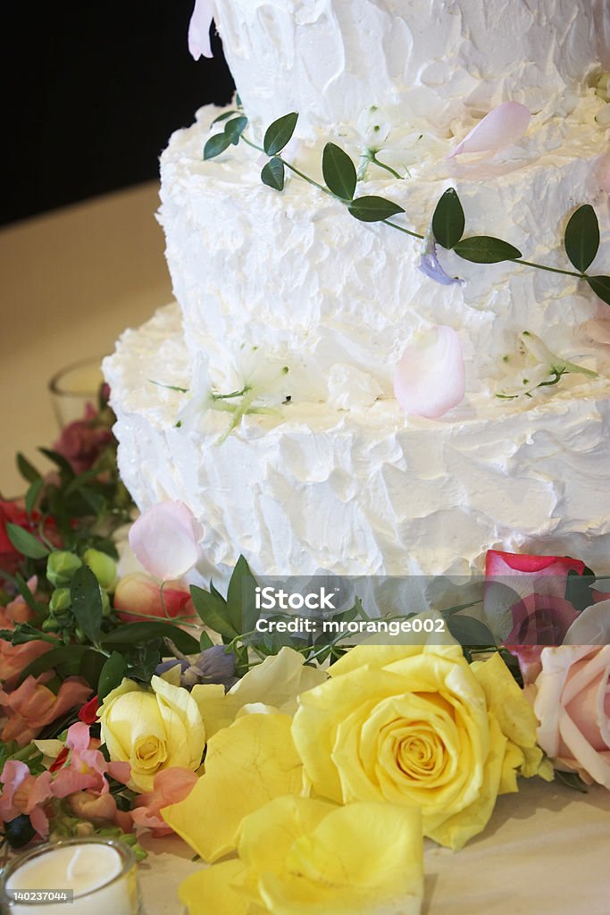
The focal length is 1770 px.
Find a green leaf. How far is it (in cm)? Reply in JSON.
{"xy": [148, 633], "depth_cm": 70.8}
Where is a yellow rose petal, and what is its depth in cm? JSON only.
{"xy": [238, 783], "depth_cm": 63.7}
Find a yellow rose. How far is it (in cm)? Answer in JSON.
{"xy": [412, 735], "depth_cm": 62.3}
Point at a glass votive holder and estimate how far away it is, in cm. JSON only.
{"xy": [76, 389], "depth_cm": 100.3}
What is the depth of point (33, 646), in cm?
72.0
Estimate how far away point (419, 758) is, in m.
0.624
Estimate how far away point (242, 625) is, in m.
0.682
